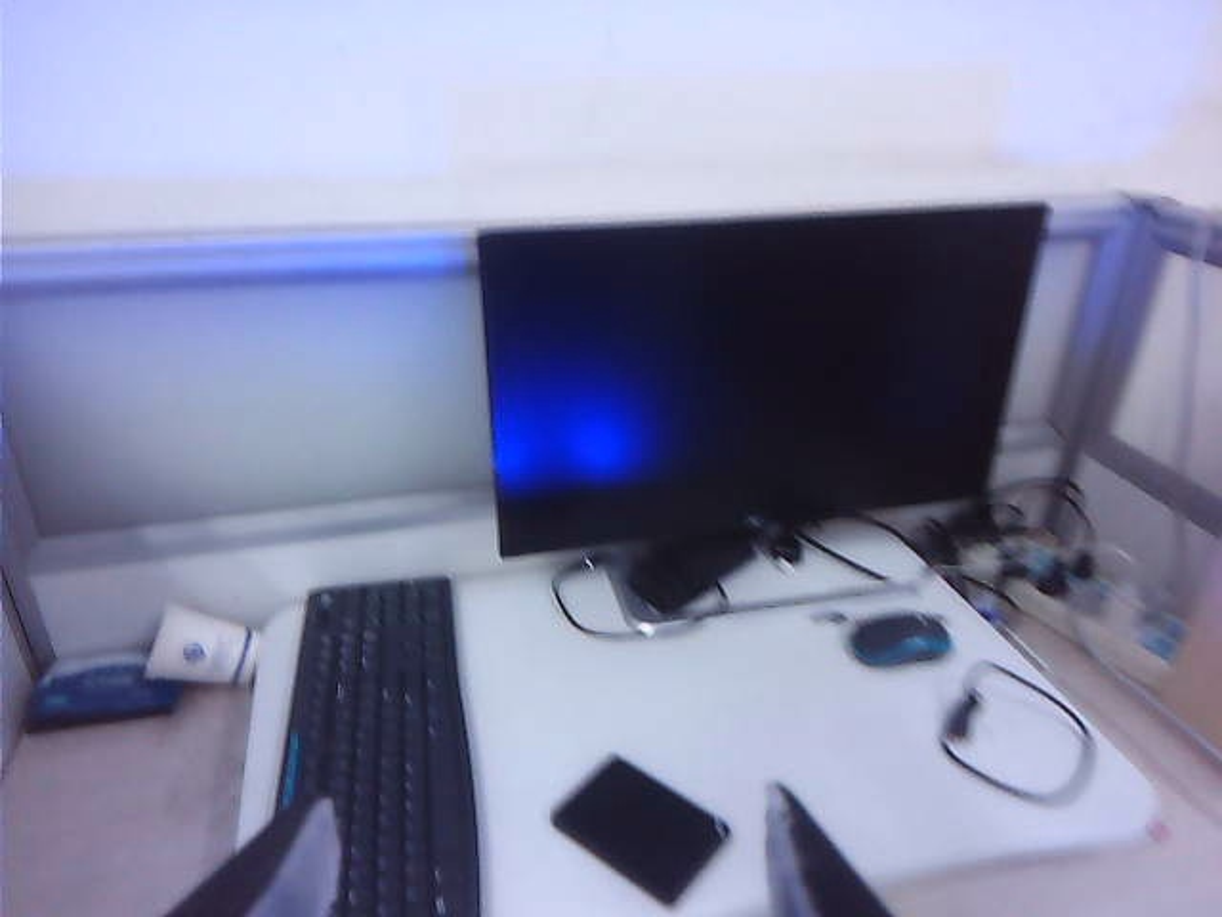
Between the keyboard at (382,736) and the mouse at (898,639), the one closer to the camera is the keyboard.
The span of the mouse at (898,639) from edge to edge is 0.051 meters.
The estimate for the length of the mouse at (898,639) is 0.097 meters.
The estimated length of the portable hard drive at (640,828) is 0.115 meters.
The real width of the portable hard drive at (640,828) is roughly 0.079 meters.
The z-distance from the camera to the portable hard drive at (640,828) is 0.665 meters.
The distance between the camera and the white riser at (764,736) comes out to 0.764 meters.
